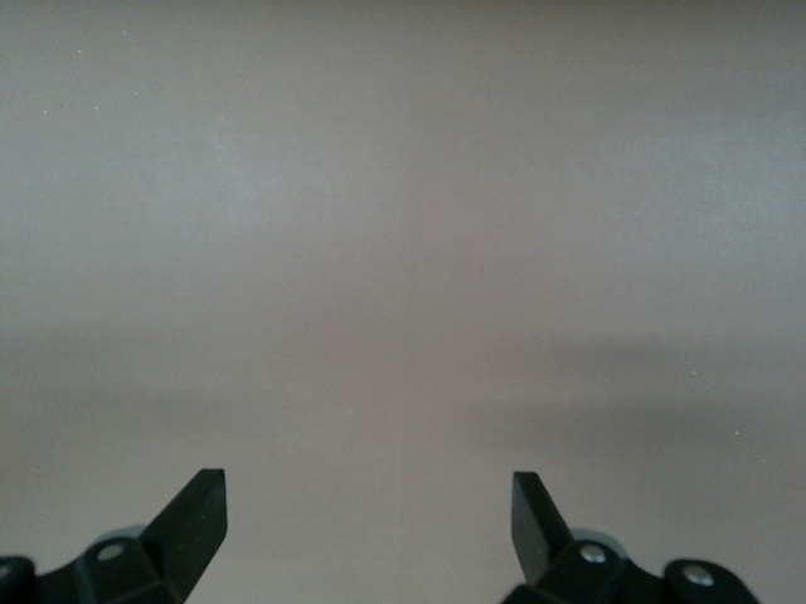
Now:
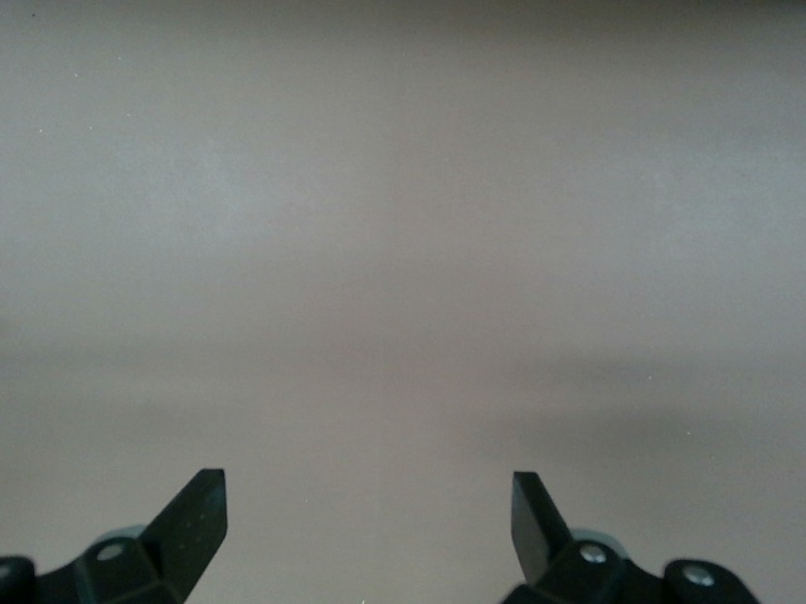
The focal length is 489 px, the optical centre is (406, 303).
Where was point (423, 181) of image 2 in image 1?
[448, 161]
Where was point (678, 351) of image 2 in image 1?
[726, 345]
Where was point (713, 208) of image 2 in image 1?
[769, 187]
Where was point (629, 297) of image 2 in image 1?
[672, 286]
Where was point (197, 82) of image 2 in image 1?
[206, 56]
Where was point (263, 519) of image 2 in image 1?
[279, 518]
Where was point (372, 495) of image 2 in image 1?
[393, 495]
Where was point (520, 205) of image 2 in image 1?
[554, 186]
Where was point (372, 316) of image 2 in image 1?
[393, 306]
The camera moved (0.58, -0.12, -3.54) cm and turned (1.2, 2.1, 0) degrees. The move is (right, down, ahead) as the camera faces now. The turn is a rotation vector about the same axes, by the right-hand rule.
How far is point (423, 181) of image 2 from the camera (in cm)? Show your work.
Same point in image 1: (448, 161)
Lens distortion: small
Without the rotation = (448, 161) rotated by (-1.2, -2.1, 0) degrees = (430, 172)
Parallax in y = 172 - 181 = -9 px, too small to triangulate
Estimated depth ≈ 52.6 cm
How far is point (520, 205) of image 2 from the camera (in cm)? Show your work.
Same point in image 1: (554, 186)
Lens distortion: small
Without the rotation = (554, 186) rotated by (-1.2, -2.1, 0) degrees = (534, 198)
Parallax in x = 534 - 520 = 14 px
Pixels from centre = 534 - 406 = 128 px
Depth = (focal length × move right - pixels from centre × move ahead) / parallax = (489 × 0.58 - 128 × (-3.54)) / 14 = (283.62 - (-453.12)) / 14 = 736.74 / 14 = 52.6 cm
